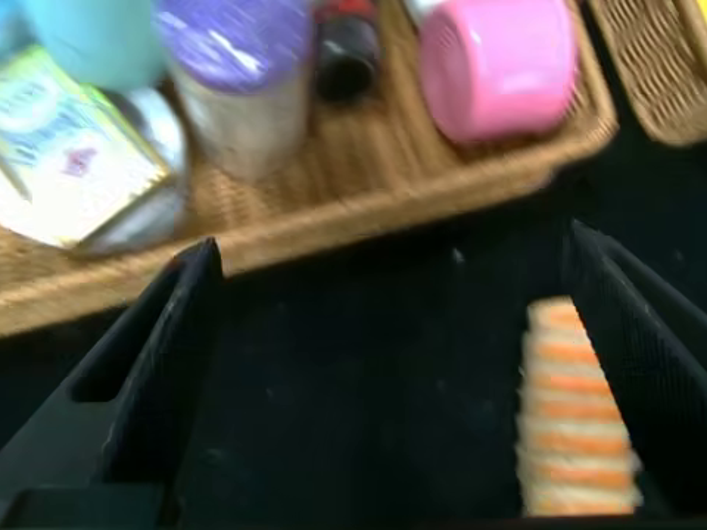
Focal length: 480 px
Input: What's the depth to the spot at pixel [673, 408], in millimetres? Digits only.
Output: 81
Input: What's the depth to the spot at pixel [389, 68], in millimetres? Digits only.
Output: 321
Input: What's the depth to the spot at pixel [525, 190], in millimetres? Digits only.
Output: 315
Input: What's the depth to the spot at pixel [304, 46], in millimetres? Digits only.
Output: 197
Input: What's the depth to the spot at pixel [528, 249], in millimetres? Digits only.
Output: 313
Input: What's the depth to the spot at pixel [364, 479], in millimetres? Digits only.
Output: 274
